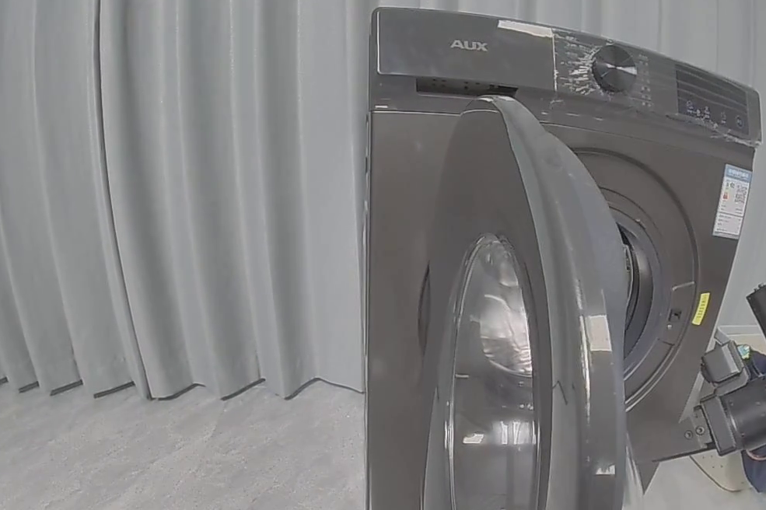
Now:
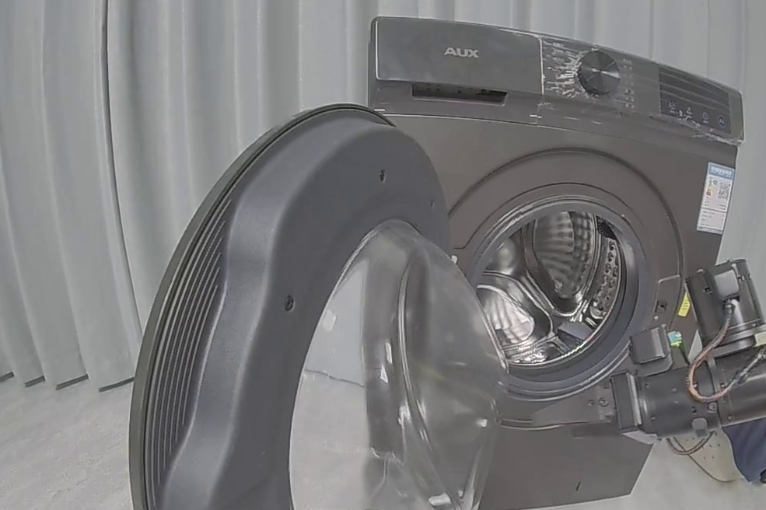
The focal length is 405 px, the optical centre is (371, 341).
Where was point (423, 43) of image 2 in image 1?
[428, 36]
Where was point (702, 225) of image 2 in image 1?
[718, 230]
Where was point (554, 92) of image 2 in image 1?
[567, 89]
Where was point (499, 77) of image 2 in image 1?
[509, 72]
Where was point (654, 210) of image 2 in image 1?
[669, 214]
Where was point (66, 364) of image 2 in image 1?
[60, 369]
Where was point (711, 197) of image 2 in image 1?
[728, 200]
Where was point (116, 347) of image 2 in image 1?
[110, 352]
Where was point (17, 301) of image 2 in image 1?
[10, 305]
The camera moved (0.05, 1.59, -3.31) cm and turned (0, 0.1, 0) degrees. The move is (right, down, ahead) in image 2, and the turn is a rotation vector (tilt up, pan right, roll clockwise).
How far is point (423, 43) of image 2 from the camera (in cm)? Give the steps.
Match in image 1: (428, 36)
Lens distortion: too large to triangulate
Depth by eye ≈ 42.1 cm
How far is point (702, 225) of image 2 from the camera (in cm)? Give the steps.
Match in image 1: (718, 230)
Lens distortion: too large to triangulate
Depth by eye ≈ 52.4 cm
